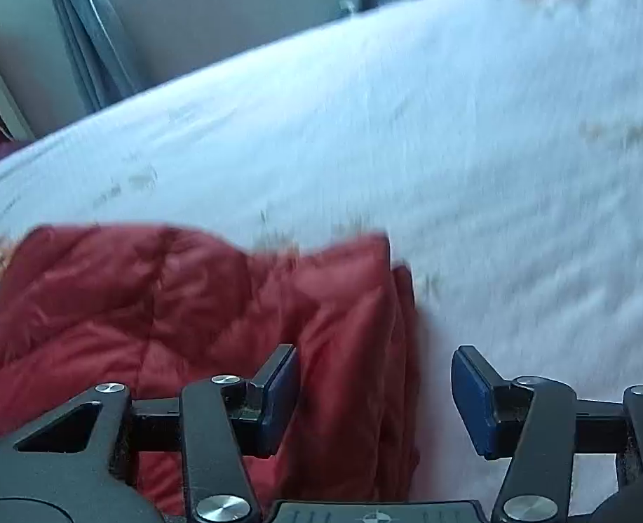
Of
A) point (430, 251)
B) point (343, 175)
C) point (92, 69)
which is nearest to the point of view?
point (430, 251)

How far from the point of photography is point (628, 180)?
279 millimetres

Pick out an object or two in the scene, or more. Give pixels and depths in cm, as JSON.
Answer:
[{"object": "bed", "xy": [622, 182], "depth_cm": 28.0}]

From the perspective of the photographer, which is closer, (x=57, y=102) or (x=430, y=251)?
(x=430, y=251)

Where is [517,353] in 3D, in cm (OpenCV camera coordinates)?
(8.9, 4.3, 22.8)

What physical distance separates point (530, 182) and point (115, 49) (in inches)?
48.30

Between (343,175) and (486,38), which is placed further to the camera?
(486,38)

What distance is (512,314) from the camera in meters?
0.245

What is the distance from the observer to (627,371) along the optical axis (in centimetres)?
19.8

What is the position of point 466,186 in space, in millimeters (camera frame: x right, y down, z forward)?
(92, -48, 326)

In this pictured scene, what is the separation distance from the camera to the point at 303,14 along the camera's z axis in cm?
138.3

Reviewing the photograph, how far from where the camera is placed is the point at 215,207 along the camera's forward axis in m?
0.407

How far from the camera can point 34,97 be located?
1404 mm

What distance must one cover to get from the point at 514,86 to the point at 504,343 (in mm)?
253

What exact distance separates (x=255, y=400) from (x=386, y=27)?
57.4cm

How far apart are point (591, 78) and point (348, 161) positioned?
0.214 m

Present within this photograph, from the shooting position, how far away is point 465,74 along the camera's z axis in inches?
17.09

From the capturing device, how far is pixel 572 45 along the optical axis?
420 mm
